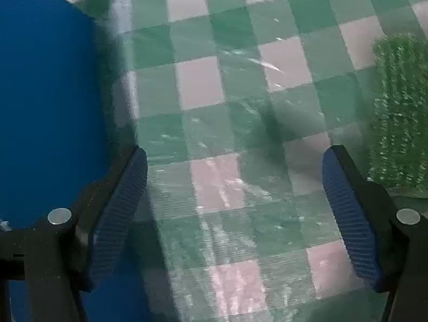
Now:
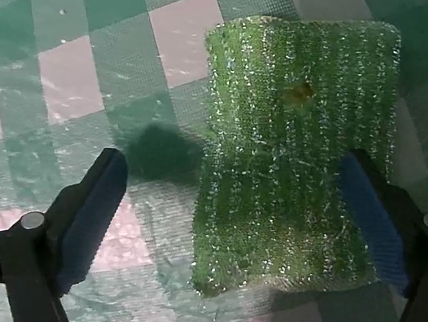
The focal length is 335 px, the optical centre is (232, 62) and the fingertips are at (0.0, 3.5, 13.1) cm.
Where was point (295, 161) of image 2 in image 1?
[426, 110]
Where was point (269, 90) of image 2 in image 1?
[411, 72]
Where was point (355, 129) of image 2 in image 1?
out of view
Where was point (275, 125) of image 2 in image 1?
[415, 90]
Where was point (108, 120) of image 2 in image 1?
[315, 89]
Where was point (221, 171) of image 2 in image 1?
[387, 114]
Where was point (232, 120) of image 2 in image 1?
[391, 87]
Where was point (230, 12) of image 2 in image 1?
[386, 29]
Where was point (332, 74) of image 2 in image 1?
out of view
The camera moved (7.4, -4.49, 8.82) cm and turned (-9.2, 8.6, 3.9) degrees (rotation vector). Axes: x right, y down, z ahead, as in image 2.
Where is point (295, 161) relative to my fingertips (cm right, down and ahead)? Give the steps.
Same point in image 1: (426, 110)
Lens distortion: large, but it mostly cancels out here
Corrected for the turn = (426, 110) rotated by (9.2, -8.6, -3.9) degrees = (364, 44)
Disparity in y = 44 − 161 = -117 px
Pixels from centre = 44 − 62 = -18 px
Depth = (focal length × move down − pixels from centre × move ahead) ÷ disparity = (335 × (-4.49) − (-18) × 8.82) ÷ (-117) = (-1504.15 − (-158.76)) ÷ (-117) = -1345.39 ÷ (-117) = 11.5 cm
Right of the camera ≈ 2.3 cm
Down from the camera ≈ 3.6 cm
Offset = (right, down, depth) − fingertips = (2.3, 3.6, 11.5) − (0.0, 3.5, 13.1) = (2.3, 0.1, -1.6) cm
If I closed now, would that point be between the fingertips? maybe
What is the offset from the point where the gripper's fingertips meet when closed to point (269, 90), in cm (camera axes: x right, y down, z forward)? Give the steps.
Same point in image 1: (411, 72)
Lens distortion: too large to triangulate
Estimated depth ≈ 11.9 cm
Right of the camera = (x − centre x) × depth ÷ focal length = (269 − 232) × 11.9 ÷ 335 = 1.3 cm
Down from the camera = (y − centre y) × depth ÷ focal length = (90 − 62) × 11.9 ÷ 335 = 1.0 cm
Offset = (right, down, depth) − fingertips = (1.3, 1.0, 11.9) − (0.0, 3.5, 13.1) = (1.3, -2.5, -1.2) cm
If I closed now, would that point be between the fingertips? no
